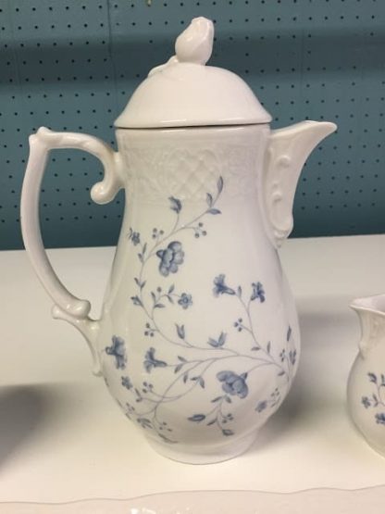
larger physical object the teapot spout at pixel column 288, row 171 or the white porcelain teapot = white porcelain teapot
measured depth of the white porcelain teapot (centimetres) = 48.4
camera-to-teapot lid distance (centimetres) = 47.6
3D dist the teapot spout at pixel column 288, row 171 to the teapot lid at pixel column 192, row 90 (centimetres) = 7.7
